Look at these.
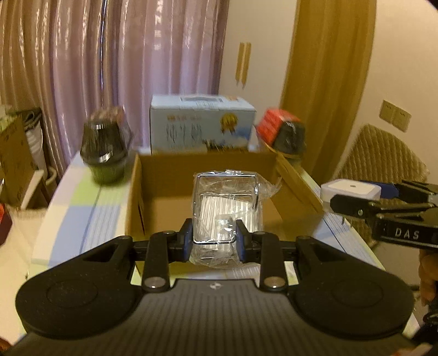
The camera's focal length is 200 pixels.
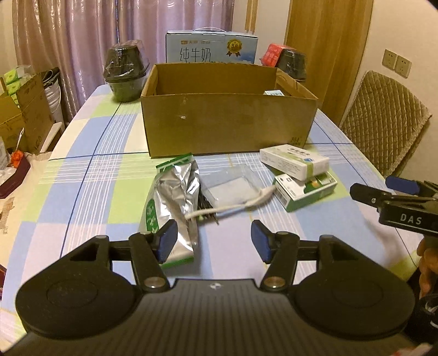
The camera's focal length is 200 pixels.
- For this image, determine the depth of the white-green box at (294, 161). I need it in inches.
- around 12.0 inches
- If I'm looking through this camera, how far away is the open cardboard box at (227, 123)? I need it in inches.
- around 13.6 inches
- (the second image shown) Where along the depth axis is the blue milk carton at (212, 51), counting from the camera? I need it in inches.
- around 20.0 inches
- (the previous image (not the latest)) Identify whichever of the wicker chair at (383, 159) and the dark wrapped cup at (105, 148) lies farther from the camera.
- the wicker chair
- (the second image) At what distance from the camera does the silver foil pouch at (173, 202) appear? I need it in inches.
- around 9.8 inches
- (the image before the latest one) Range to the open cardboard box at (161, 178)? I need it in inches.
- around 17.2 inches
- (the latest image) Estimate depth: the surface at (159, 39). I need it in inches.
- around 46.6 inches
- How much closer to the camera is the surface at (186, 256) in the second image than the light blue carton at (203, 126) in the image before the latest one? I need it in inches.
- 11.5 inches
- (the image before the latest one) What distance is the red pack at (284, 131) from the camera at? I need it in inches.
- around 21.5 inches
